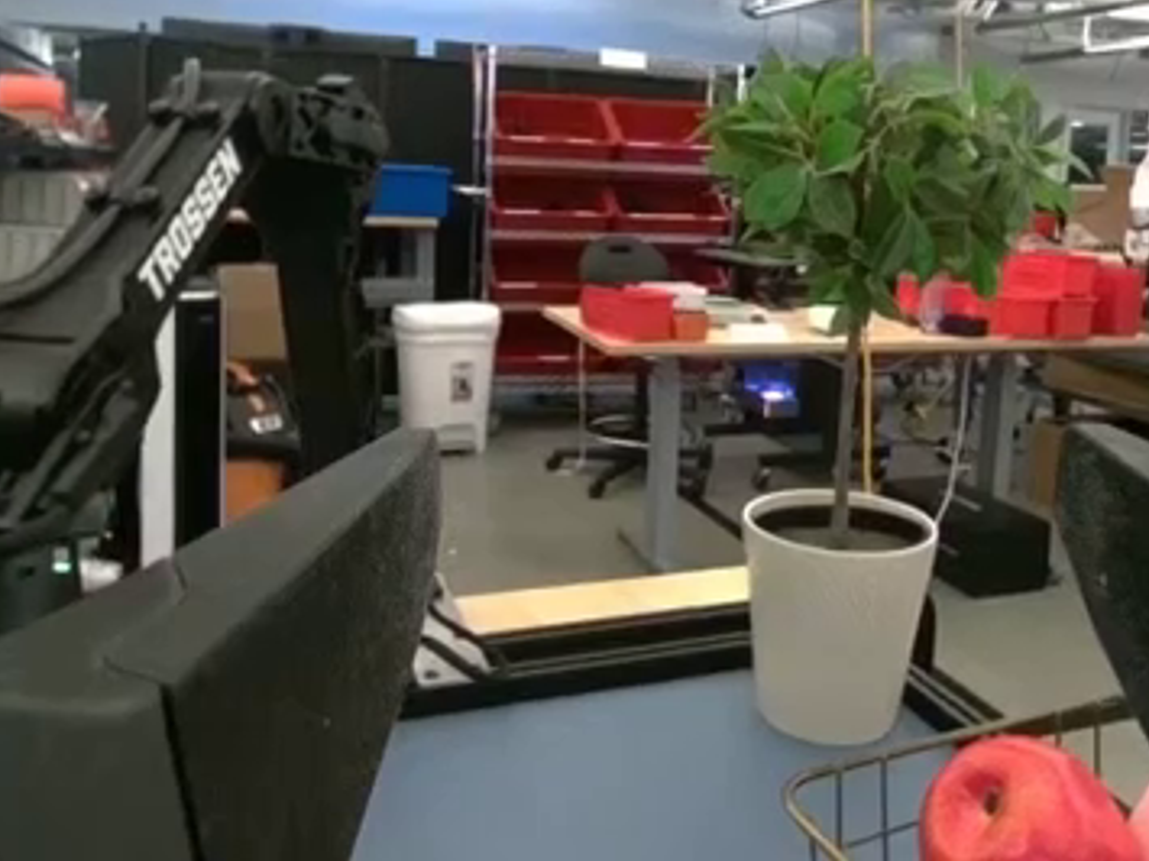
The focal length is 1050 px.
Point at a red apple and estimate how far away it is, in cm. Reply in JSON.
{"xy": [1017, 810], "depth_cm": 39.2}
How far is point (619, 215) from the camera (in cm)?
453.6
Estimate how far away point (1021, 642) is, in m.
2.64
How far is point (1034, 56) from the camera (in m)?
5.42
